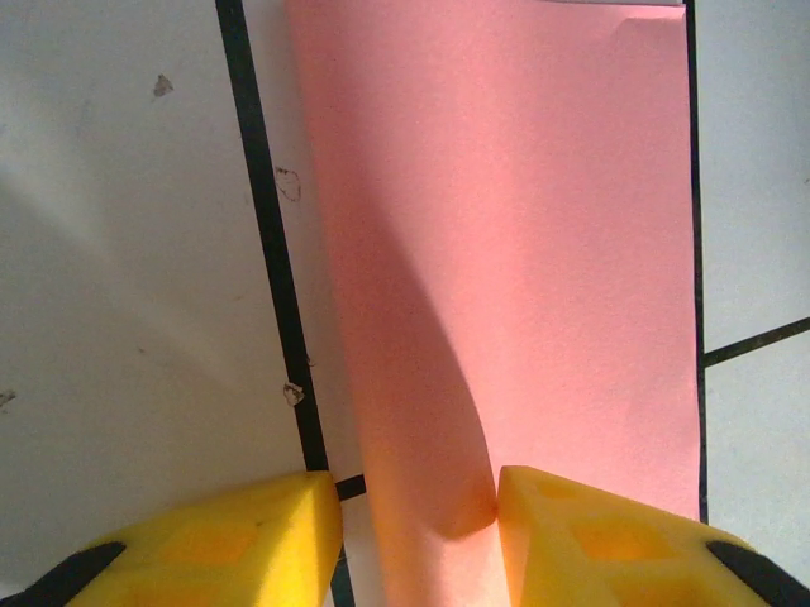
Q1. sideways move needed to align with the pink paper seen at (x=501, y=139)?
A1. right 1.7 cm

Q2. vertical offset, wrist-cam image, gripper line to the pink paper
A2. up 5.8 cm

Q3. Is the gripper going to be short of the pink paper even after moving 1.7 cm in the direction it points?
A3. yes

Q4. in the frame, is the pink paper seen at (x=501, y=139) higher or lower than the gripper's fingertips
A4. higher

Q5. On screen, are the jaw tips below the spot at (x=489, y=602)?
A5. no

